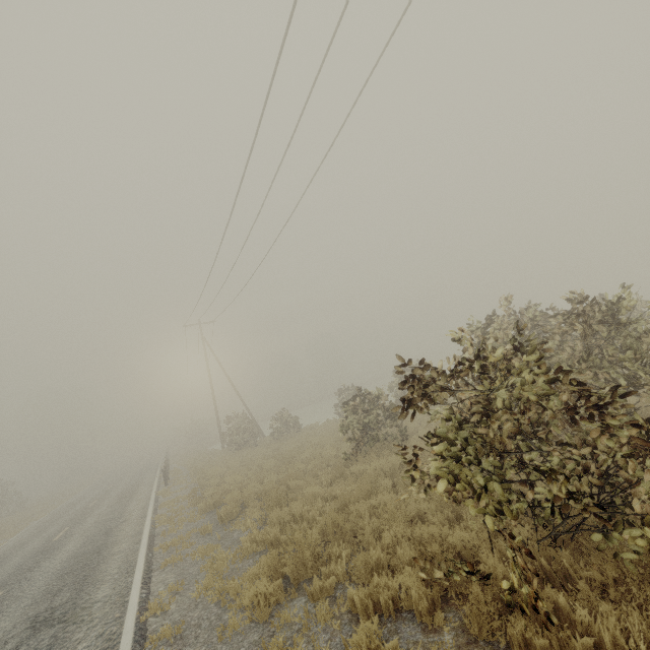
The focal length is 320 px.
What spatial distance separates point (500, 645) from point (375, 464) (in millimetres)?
5924

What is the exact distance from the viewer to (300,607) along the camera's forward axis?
493 centimetres

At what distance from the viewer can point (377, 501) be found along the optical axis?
716 cm

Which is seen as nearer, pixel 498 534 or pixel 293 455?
pixel 498 534

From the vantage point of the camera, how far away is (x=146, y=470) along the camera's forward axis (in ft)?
104

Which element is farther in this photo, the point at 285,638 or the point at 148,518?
the point at 148,518

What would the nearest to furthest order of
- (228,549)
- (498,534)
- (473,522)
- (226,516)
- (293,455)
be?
(498,534) < (473,522) < (228,549) < (226,516) < (293,455)

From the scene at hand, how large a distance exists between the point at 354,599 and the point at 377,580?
0.46 metres

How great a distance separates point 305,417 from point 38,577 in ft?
107

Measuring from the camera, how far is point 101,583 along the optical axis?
773cm

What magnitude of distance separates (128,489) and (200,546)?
731 inches

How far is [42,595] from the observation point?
7.99 meters

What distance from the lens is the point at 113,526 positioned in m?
13.0

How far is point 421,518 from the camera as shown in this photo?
6527 millimetres

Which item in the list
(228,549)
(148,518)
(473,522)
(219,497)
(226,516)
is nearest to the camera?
(473,522)

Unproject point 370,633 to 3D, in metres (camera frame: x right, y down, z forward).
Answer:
(0.51, 3.46, 3.65)

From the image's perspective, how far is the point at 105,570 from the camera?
8.50m

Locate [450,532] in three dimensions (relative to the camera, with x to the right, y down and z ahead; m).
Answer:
(1.96, 3.24, 5.07)

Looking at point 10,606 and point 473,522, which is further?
point 10,606

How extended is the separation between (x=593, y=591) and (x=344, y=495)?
200 inches

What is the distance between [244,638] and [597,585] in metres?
4.60

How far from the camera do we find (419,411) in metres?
4.21
